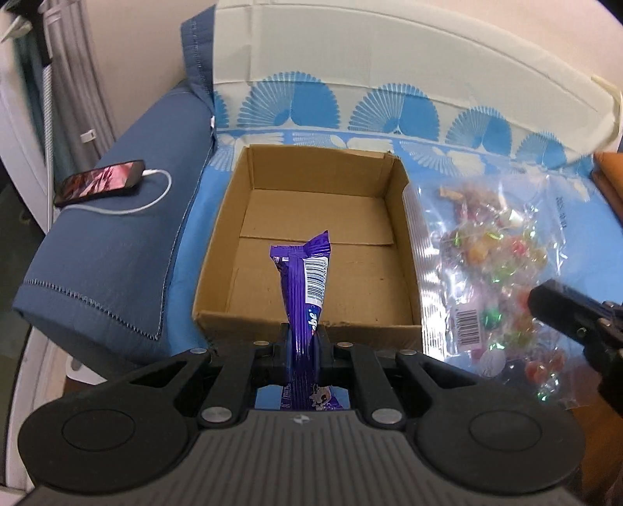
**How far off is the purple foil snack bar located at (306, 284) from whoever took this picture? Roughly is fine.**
157 millimetres

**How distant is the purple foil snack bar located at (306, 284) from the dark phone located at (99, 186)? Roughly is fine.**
376 millimetres

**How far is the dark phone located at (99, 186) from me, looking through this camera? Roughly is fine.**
342 millimetres

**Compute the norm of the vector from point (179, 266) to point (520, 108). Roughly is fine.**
1036 millimetres

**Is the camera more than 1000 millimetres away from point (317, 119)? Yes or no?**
no

